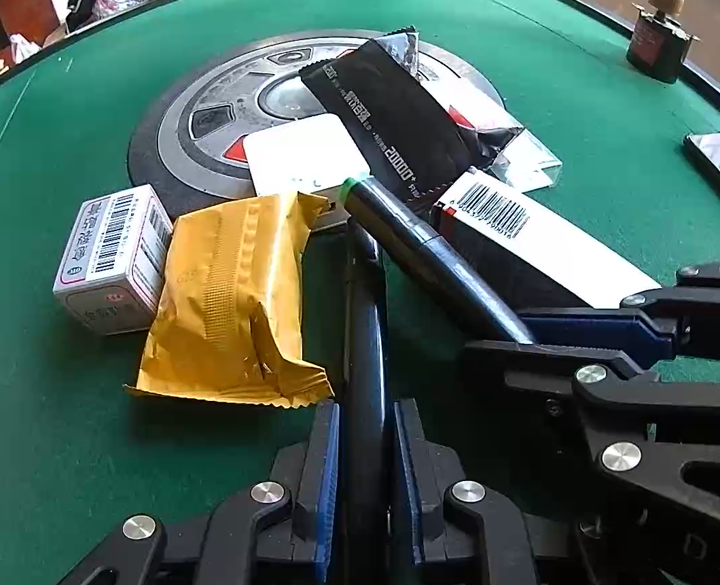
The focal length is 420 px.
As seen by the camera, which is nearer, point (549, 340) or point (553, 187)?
point (549, 340)

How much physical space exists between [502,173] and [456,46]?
0.174 m

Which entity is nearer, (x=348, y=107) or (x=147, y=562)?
(x=147, y=562)

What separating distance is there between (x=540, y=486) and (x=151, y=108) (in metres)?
0.307

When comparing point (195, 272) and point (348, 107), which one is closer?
point (195, 272)

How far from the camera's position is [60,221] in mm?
190

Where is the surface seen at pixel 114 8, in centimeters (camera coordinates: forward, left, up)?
(117.7, 97.8, 115.7)

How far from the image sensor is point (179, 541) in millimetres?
63

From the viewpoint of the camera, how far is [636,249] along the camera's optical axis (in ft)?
0.550

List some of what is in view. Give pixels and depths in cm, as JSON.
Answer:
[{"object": "white square box", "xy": [303, 160], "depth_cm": 16.3}, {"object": "black pouch", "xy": [395, 123], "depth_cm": 17.0}, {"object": "green table", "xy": [28, 415], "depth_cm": 12.9}, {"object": "dark bottle", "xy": [657, 38], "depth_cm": 25.7}, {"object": "yellow pouch", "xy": [232, 306], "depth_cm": 12.2}, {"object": "small barcoded box", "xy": [113, 262], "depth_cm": 12.4}]

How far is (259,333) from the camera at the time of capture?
0.120m

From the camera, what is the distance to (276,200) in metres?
0.144

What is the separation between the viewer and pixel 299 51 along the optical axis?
277 millimetres

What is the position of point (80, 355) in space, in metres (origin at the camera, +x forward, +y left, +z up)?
(0.145, 0.116, -0.024)

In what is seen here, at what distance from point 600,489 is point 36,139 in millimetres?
395

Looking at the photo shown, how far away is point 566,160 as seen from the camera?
202 millimetres

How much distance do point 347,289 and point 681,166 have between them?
0.797 feet

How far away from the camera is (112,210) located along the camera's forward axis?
138 mm
